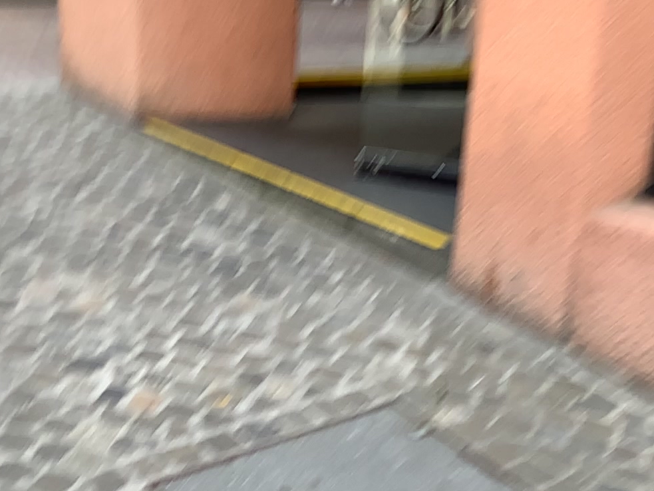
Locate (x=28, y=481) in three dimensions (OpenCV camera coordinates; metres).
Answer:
(-0.66, 0.52, 2.37)

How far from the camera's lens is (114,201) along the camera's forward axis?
4.08 metres

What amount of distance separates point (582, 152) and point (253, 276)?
3.77ft

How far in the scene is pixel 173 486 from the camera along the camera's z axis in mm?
2362

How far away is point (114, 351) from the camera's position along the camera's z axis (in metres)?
2.96

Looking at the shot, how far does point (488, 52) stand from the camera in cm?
322

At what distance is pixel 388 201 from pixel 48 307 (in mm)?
1382

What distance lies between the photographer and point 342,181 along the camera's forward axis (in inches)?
167

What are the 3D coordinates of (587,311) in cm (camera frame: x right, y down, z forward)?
(76, 19, 308)

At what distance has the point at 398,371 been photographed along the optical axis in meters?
2.91

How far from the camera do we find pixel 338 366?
2.93m

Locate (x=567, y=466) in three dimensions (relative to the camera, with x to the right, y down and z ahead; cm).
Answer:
(57, 53, 249)

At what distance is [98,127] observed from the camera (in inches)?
198

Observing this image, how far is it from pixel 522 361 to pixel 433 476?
68cm

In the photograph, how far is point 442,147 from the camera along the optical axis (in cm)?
446
